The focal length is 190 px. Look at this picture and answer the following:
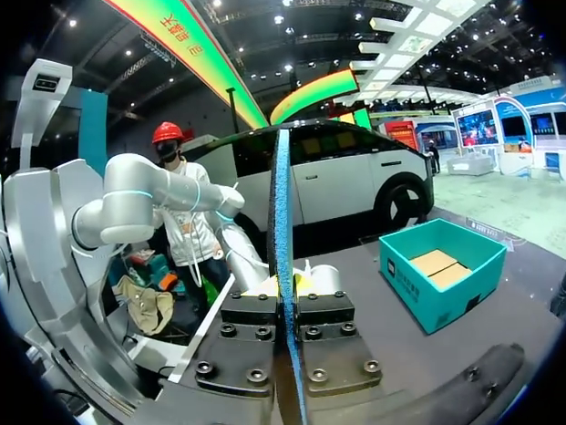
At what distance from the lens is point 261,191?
102.83 inches

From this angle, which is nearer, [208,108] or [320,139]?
[320,139]

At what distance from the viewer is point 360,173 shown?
245.4 centimetres

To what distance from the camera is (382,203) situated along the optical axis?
99.54 inches

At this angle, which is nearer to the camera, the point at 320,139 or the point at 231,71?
the point at 320,139

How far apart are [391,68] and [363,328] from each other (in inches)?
338.11

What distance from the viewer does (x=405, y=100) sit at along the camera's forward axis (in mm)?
5945

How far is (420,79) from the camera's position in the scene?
5028mm

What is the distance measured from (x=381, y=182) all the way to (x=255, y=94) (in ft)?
20.594

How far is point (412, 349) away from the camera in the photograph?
0.276m

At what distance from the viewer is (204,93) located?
5.689 metres

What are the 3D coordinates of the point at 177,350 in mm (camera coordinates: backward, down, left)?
(-646, 666, 509)

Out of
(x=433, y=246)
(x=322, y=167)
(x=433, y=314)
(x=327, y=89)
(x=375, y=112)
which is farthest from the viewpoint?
(x=375, y=112)

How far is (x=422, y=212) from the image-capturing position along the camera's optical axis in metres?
2.502

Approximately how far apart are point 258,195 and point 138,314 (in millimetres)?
2082

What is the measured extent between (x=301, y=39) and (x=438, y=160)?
20.270ft

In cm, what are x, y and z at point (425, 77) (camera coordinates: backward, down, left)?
(-489.3, -555.1, -591.0)

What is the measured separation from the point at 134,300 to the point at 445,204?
4.962 m

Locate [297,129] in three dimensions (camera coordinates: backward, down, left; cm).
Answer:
(-252.9, -115.3, -20.0)

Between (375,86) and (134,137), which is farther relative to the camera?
(375,86)

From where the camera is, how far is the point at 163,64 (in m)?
3.670

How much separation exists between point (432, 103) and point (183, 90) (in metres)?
9.910

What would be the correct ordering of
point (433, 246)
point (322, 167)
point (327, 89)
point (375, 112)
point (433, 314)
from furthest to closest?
1. point (375, 112)
2. point (327, 89)
3. point (322, 167)
4. point (433, 246)
5. point (433, 314)
